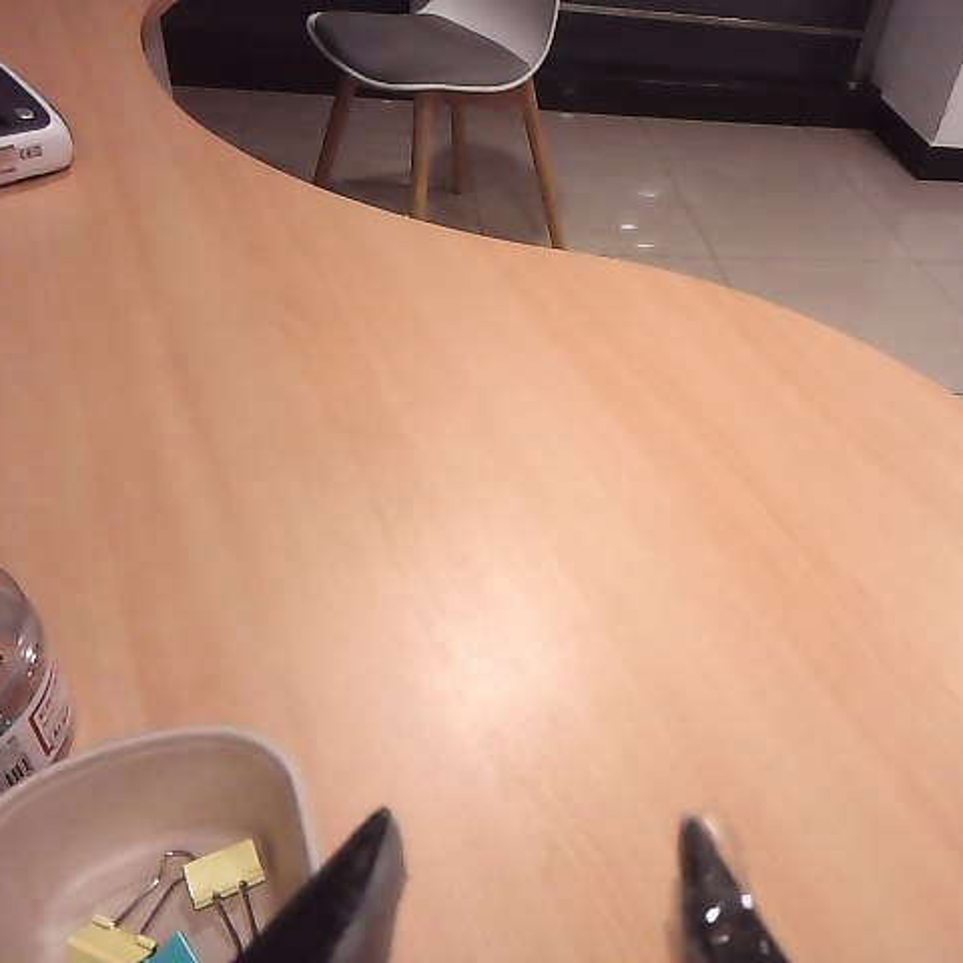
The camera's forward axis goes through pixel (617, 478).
**Question:** From the gripper camera's point of view, where exactly is the yellow clip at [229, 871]? Please answer with x, y, z in cm using the axes x forward, y right, z up.
**Answer:** (34.3, -14.5, -14.7)

**Question:** how far away is the jar from the gripper's fingertips in x, y and z? use cm and camera axes x forward, y right, z up, measuring from the fingertips.
**Answer:** (25.0, -21.7, -5.5)

